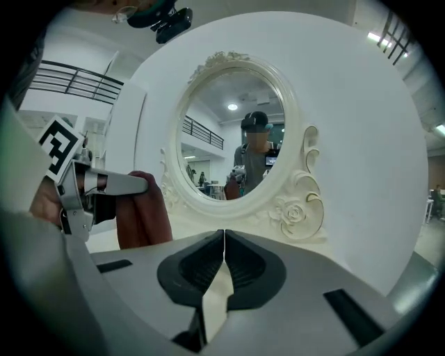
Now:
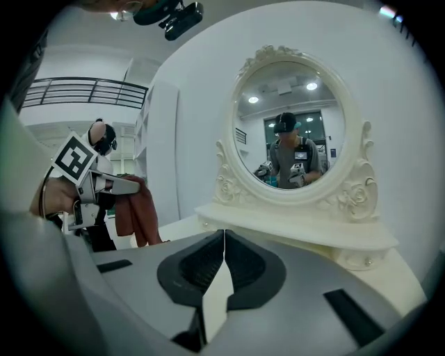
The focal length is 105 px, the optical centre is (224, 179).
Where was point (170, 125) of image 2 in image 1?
[132, 128]
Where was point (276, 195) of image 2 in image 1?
[204, 206]
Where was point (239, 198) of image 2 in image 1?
[177, 207]
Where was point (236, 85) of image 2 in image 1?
[184, 93]
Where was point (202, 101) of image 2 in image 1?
[160, 106]
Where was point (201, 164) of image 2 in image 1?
[153, 170]
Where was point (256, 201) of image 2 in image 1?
[191, 211]
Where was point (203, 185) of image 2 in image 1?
hidden
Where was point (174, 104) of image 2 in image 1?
[140, 106]
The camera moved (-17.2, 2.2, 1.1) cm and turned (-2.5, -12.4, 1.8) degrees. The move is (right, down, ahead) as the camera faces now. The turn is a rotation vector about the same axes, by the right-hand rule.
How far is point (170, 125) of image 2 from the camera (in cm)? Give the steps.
Match in image 1: (132, 128)
Lens distortion: too large to triangulate
Depth by eye ≈ 82.9 cm
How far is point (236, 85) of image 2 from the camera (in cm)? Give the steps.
Match in image 1: (184, 93)
Lens distortion: too large to triangulate
Depth by eye ≈ 40.8 cm
